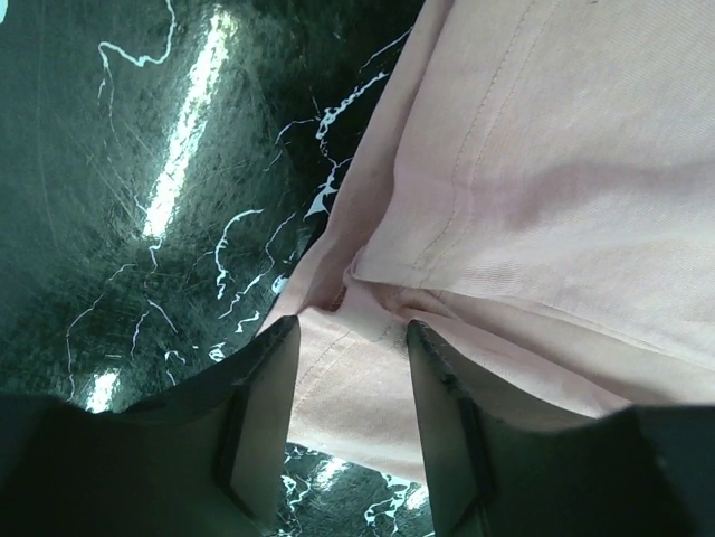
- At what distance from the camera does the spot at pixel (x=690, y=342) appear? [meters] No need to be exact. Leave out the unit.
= 0.18
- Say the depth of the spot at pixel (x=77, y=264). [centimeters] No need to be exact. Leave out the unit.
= 15
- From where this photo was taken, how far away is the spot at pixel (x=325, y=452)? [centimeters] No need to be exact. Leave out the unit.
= 20
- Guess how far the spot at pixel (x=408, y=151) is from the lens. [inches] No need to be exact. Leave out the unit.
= 5
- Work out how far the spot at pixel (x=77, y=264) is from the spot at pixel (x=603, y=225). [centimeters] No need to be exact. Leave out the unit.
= 18
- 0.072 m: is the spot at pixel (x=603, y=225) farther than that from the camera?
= Yes.
